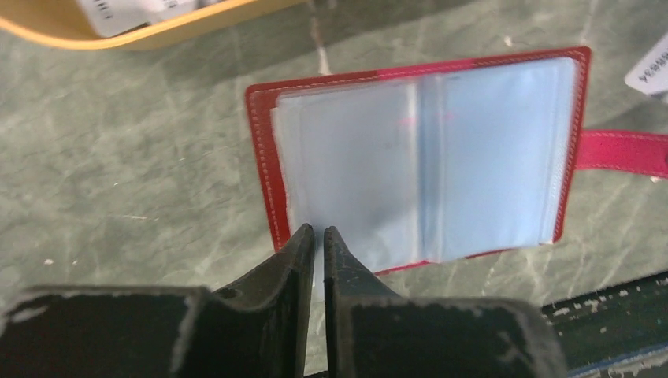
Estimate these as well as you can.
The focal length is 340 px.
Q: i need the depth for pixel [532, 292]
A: 20.9 cm
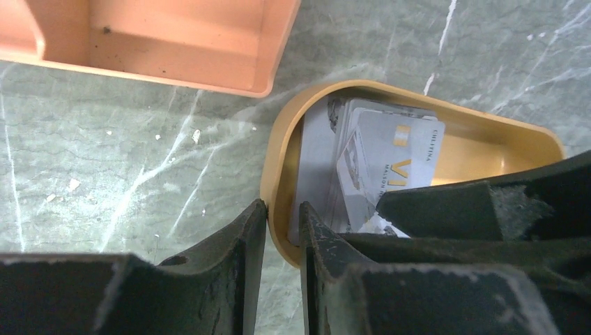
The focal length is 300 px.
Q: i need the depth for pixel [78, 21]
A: 12.7 cm
